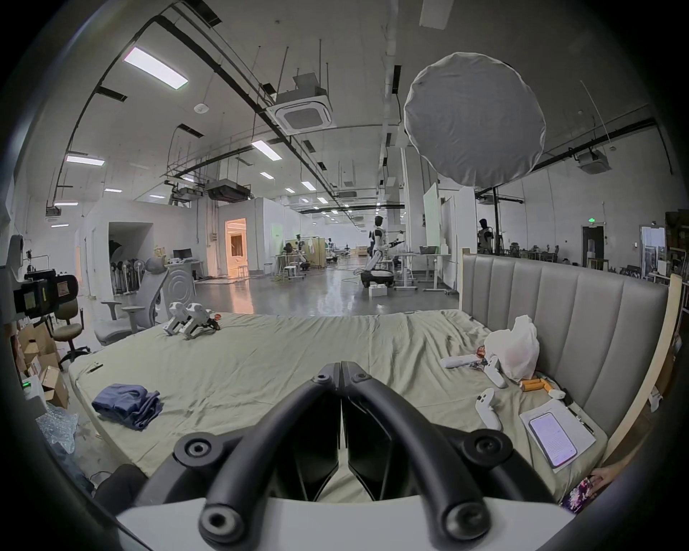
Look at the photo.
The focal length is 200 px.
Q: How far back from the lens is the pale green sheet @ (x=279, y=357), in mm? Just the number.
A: 733
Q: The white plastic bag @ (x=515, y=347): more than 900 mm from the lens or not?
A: no
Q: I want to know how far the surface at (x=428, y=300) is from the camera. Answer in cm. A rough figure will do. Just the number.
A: 316
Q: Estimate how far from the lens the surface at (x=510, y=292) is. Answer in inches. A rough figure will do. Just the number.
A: 25
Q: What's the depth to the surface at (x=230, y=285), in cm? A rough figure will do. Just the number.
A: 544
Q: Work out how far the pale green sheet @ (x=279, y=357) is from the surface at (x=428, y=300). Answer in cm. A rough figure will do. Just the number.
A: 293
